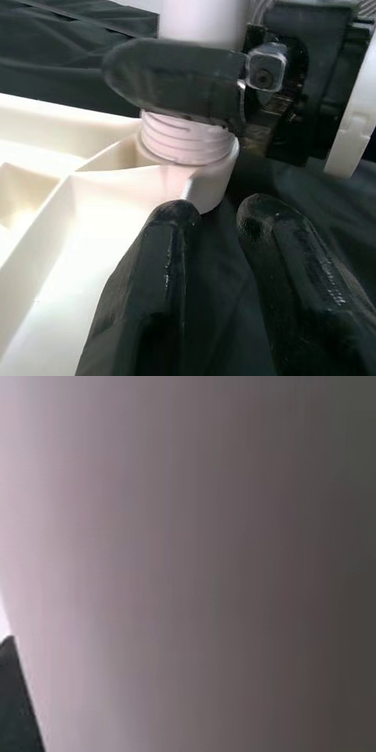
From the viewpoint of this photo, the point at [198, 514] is 2.0 in away.
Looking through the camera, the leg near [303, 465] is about 1.9 in away.
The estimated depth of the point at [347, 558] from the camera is 2.0 in.
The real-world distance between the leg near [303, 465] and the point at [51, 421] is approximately 0.6 in.
